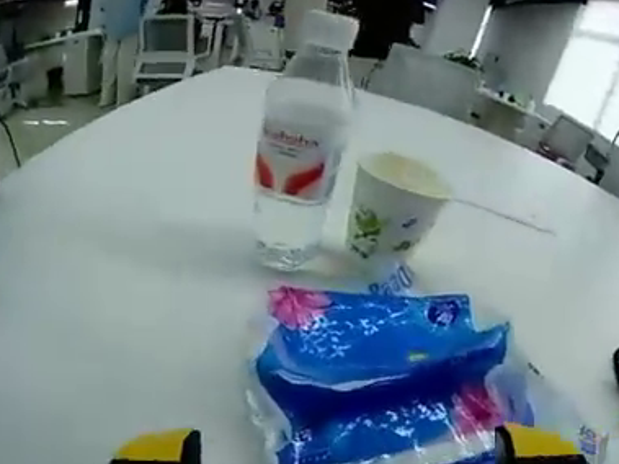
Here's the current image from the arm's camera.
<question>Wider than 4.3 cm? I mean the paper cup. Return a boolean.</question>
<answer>true</answer>
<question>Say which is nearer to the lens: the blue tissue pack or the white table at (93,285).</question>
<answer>the blue tissue pack</answer>
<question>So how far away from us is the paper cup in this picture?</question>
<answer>about 22.3 cm</answer>
